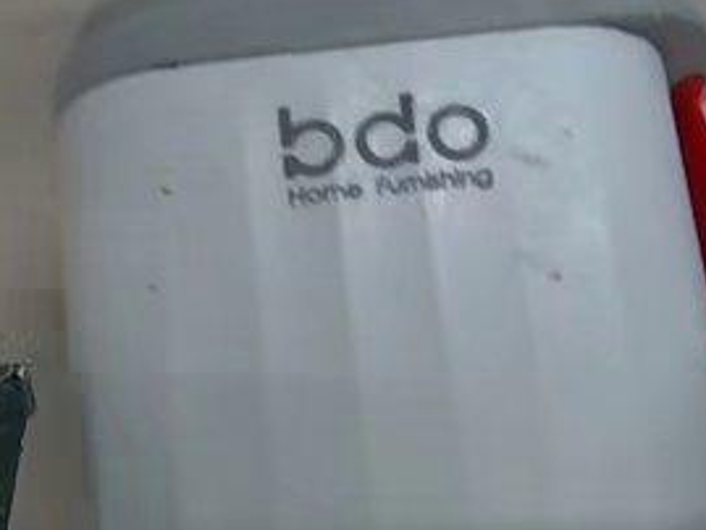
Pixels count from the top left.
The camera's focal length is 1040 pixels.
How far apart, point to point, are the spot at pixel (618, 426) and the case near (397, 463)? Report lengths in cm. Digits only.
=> 1.9
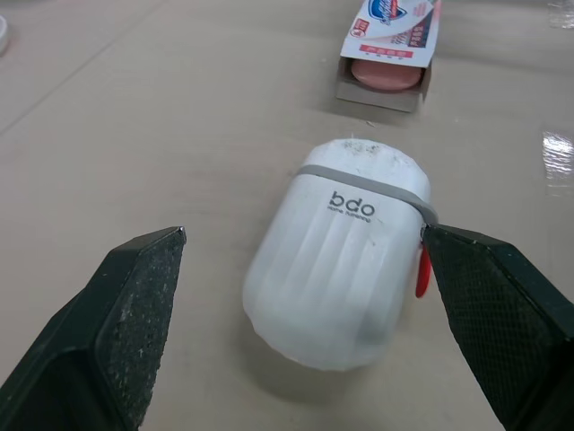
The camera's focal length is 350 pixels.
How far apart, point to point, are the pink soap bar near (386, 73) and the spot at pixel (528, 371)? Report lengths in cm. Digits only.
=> 21.1
